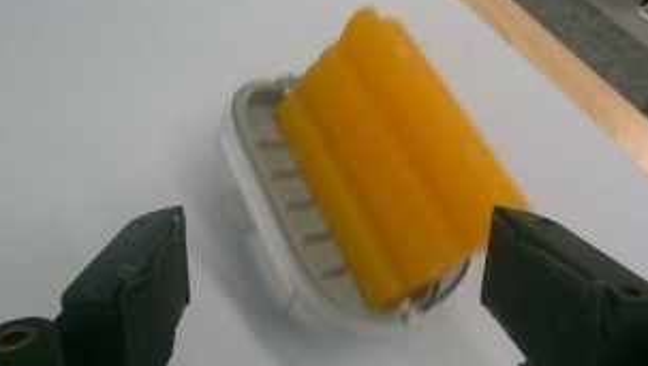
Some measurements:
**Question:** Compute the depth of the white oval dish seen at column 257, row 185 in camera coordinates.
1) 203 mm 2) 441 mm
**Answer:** 1)

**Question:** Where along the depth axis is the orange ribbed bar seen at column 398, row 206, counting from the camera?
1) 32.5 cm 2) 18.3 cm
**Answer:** 2)

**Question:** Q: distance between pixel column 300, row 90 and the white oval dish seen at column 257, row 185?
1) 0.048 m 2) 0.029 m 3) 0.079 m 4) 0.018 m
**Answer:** 1)

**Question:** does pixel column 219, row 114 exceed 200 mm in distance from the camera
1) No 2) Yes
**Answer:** 2)

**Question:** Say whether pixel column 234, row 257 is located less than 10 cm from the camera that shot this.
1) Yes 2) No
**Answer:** 2)

